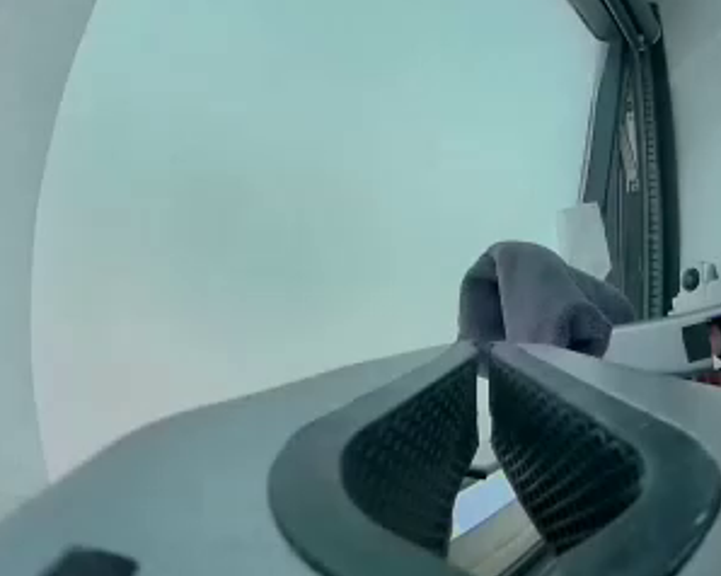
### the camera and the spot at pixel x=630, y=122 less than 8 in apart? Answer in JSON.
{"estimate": false}

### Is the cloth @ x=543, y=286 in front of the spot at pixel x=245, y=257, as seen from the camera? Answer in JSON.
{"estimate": true}

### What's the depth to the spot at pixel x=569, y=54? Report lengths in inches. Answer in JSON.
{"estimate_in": 16.4}

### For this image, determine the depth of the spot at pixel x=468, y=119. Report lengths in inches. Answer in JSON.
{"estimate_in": 14.1}

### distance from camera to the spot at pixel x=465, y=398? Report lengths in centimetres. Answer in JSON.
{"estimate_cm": 10.6}

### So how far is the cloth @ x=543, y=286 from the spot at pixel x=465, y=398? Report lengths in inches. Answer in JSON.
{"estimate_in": 2.7}

